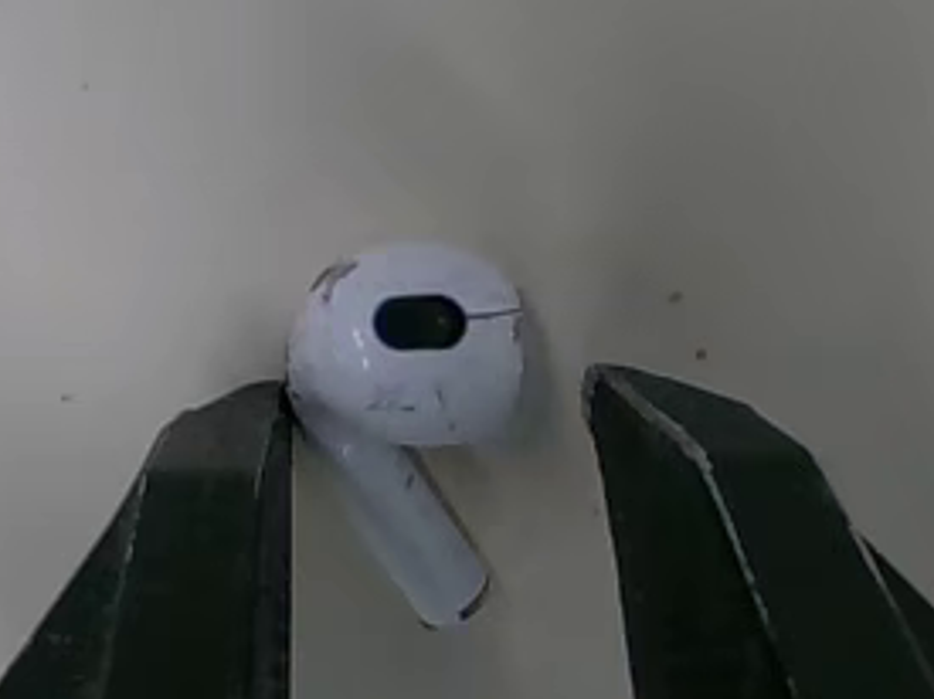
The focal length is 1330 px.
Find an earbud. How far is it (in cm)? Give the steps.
Location: (405, 347)
Opposite edges: (405, 246), (405, 595)
Span in pixels = 595 - 246 = 349 px
True span ~ 2.7 cm
Distance = focal length * true span / span in pixels = 1330 * 2.7 / 349 = 10.3 cm
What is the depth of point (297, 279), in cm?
10.0
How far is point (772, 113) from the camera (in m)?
0.096
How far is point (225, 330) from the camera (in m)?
0.101
